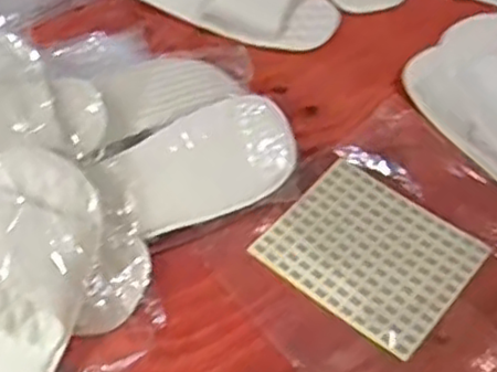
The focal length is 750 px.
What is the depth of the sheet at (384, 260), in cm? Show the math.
Endpoints: (297, 200), (450, 307)
True size ≈ 17.6 cm
Size in the image = sqrt((450 - 297)^2 + (307 - 200)^2) = 187 px
Depth = focal length * true size / size in the image = 750 * 17.6 / 187 = 70.6 cm
